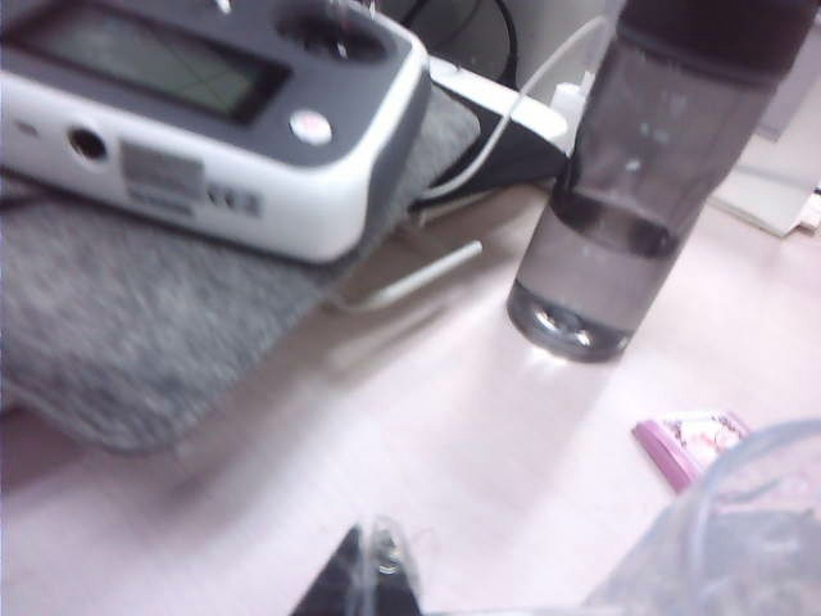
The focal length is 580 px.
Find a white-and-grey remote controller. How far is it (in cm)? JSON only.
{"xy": [193, 104], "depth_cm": 18.7}
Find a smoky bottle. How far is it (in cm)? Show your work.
Position in the image: (630, 193)
Edges: (582, 119), (709, 194)
Apparent size = √((709 - 582)² + (194 - 119)²) = 147 px
Real size ≈ 6.5 cm
Depth = focal length · real size / apparent size = 580 · 6.5 / 147 = 25.6 cm
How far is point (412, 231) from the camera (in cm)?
36.2
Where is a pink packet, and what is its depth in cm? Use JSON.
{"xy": [693, 443], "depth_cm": 26.4}
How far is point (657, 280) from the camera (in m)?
0.29
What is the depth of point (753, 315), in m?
0.40
